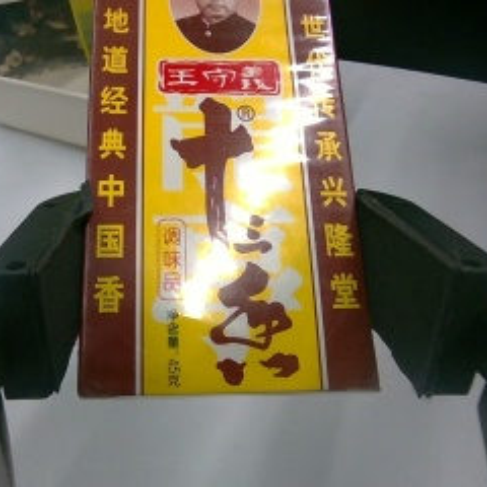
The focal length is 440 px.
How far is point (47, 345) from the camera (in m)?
0.069
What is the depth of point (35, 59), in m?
0.325
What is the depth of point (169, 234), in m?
0.084
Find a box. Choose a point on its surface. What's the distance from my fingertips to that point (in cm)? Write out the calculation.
Where the fingertips would meet: pixel (212, 224), depth ≈ 10.8 cm
Box: pixel (224, 289), depth ≈ 8.2 cm
Forward = object depth − fingertip depth = 8.2 − 10.8 = -2.6 cm
Right of the fingertips ≈ 0.1 cm
Down from the fingertips ≈ 1.3 cm
Straight-line distance = √(forward² + right² + down²) = √((-2.6)² + 0.1² + 1.3²) = 2.9 cm
